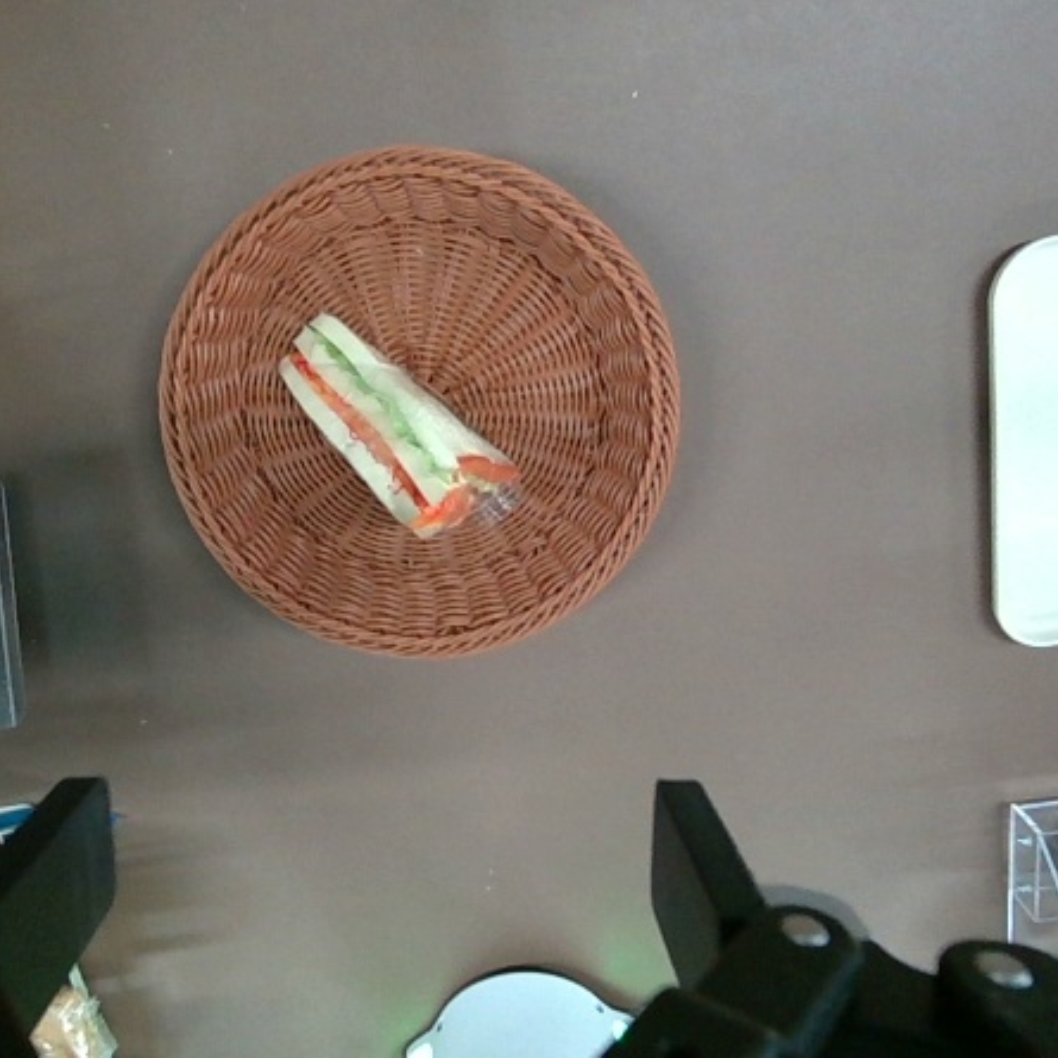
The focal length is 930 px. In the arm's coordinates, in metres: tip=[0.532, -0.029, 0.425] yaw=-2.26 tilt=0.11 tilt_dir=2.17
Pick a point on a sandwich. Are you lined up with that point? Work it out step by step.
Sandwich: at (395, 429)
Spot straight below the gripper: (450, 427)
Error right in the image ≈ -0.028 m
Error up in the image ≈ 0.001 m
Image right, in the arm's axes = (cos(yaw), sin(yaw)) = (cos(-2.26), sin(-2.26)) = (-0.636, -0.772)
Image up, in the arm's axes = (-sin(yaw), cos(yaw)) = (0.772, -0.636)
Move = error right × image right + error up × image up = -0.028 × (-0.636, -0.772) + 0.001 × (0.772, -0.636) = (0.019, 0.021) m
New position = tip + move = (0.532, -0.029) + (0.019, 0.021) = (0.551, -0.008) m
Length of the move = √(0.019² + 0.021²) = 0.028 m
Lined up (within 0.02 m)? 0.028 ≥ 0.02, so no
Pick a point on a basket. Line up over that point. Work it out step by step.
Basket: at (571, 322)
Spot straight below the gripper: (450, 427)
Error right in the image ≈ 0.069 m
Error up in the image ≈ 0.047 m
Image right, in the arm's axes = (cos(yaw), sin(yaw)) = (cos(-2.26), sin(-2.26)) = (-0.636, -0.772)
Image up, in the arm's axes = (-sin(yaw), cos(yaw)) = (0.772, -0.636)
Move = error right × image right + error up × image up = 0.069 × (-0.636, -0.772) + 0.047 × (0.772, -0.636) = (-0.008, -0.083) m
New position = tip + move = (0.532, -0.029) + (-0.008, -0.083) = (0.524, -0.112) m
Length of the move = √((-0.008)² + (-0.083)²) = 0.083 m
Lined up before moving (within 0.02 m)? 0.083 ≥ 0.02, so no
